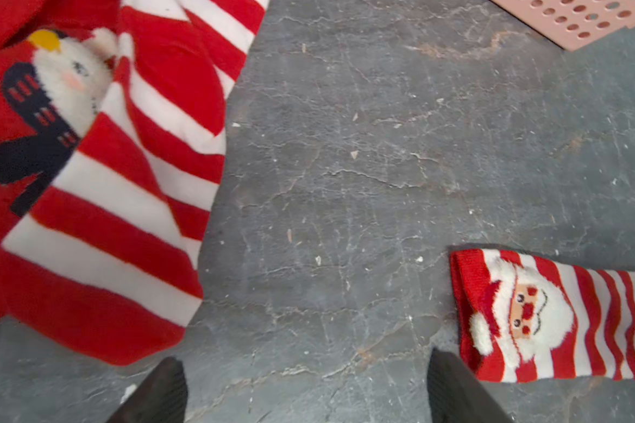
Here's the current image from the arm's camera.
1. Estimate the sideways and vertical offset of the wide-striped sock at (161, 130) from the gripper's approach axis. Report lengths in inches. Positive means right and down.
[-2.6, -1.1]
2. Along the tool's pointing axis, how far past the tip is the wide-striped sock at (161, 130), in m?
0.099
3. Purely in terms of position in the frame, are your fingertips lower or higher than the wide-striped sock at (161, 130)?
lower
